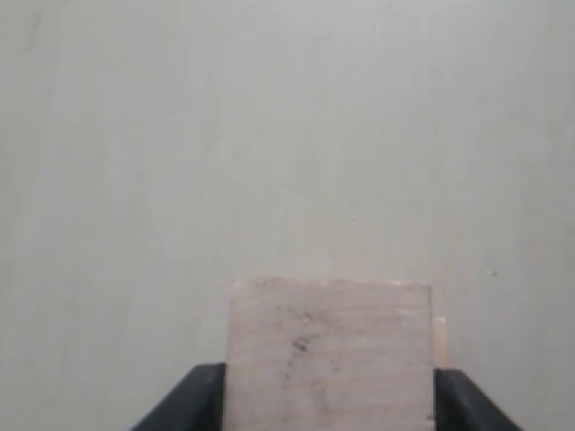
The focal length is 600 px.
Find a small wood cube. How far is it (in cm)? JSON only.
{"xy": [328, 398], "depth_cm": 11.9}
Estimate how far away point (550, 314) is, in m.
0.345
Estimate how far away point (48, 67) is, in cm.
43.2
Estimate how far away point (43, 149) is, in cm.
41.2
